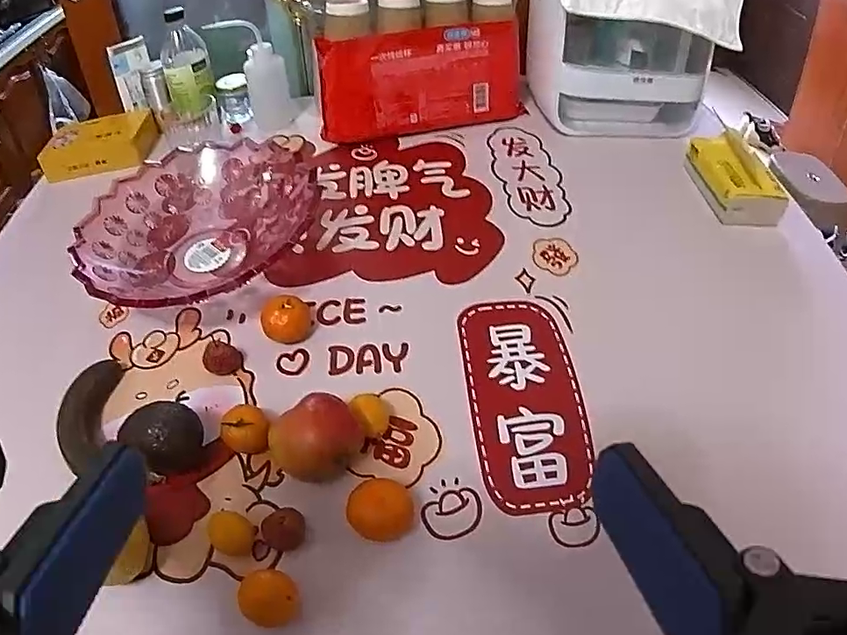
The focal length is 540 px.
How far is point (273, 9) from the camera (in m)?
0.781
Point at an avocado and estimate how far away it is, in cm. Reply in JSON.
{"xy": [162, 437], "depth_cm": 37.5}
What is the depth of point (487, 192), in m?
0.625
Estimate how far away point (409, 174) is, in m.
0.662
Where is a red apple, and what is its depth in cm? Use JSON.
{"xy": [316, 437], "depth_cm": 35.9}
